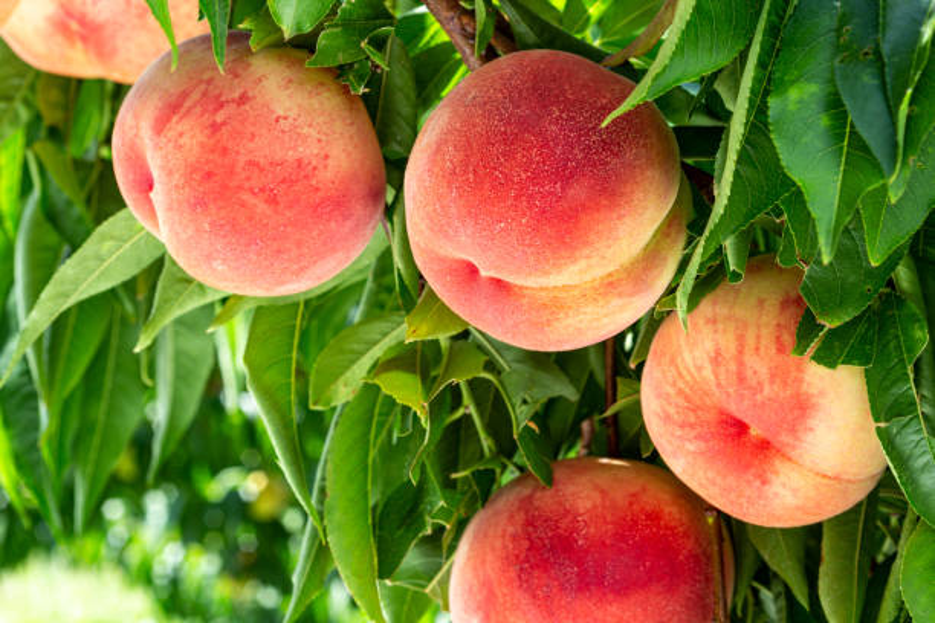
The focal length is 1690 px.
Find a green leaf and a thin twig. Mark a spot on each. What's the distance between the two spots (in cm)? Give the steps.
Green leaf: pixel (280, 388), depth ≈ 51.0 cm
Thin twig: pixel (610, 396), depth ≈ 51.2 cm
Gap across the image ≈ 10.0 cm
Depth gap = 51.2 - 51.0 = 0.2 cm
Distance = sqrt(gap across the image^2 + depth gap^2) = sqrt(10.0^2 + 0.2^2) = 10.0 cm
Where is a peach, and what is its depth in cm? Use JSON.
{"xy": [546, 200], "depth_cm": 41.0}
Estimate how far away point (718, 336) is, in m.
0.450
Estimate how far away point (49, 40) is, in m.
0.539
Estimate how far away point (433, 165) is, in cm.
42.1
